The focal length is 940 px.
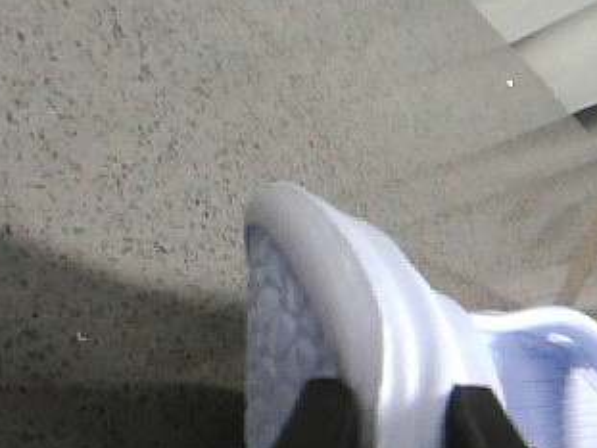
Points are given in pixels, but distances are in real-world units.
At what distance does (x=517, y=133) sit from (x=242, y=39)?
1.199 ft

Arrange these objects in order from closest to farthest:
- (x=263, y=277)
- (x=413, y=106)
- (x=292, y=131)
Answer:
(x=263, y=277) → (x=292, y=131) → (x=413, y=106)

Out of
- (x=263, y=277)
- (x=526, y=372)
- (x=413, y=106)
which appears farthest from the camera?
(x=413, y=106)

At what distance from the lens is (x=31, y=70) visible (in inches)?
10.98

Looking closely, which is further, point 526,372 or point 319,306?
point 526,372

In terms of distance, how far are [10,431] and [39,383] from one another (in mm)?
15

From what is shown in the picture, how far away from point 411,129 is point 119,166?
252mm

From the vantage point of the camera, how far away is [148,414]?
27.9 cm

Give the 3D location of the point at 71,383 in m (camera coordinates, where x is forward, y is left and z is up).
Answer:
(0.258, 0.058, -0.041)

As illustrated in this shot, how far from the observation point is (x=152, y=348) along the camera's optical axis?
28.8 cm

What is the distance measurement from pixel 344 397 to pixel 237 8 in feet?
0.99

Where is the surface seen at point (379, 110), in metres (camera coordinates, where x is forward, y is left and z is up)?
(0.488, -0.042, 0.059)

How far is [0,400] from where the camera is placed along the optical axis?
23.8cm

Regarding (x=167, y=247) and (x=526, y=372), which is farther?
(x=167, y=247)

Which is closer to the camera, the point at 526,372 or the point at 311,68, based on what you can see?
the point at 526,372

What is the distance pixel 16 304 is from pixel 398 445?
0.17 m

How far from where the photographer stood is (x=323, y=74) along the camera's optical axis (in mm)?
442

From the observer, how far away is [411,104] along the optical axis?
1.738ft

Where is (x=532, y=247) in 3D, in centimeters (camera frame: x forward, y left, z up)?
(65.1, -16.4, -1.6)

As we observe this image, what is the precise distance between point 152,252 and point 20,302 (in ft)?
0.18

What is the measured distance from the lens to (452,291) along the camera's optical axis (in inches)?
19.68

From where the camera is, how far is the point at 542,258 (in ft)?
2.19

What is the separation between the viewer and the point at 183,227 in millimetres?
318
